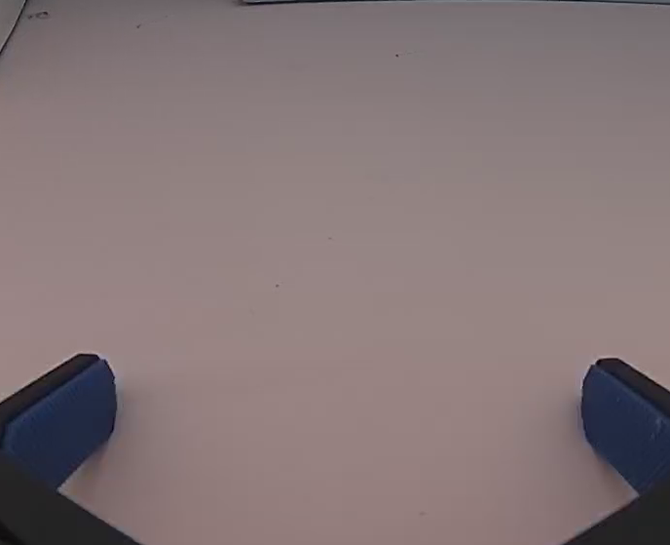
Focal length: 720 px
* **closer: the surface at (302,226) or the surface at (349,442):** the surface at (349,442)
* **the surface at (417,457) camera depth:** 149 millimeters
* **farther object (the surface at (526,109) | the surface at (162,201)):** the surface at (526,109)
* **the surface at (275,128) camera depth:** 240 millimeters
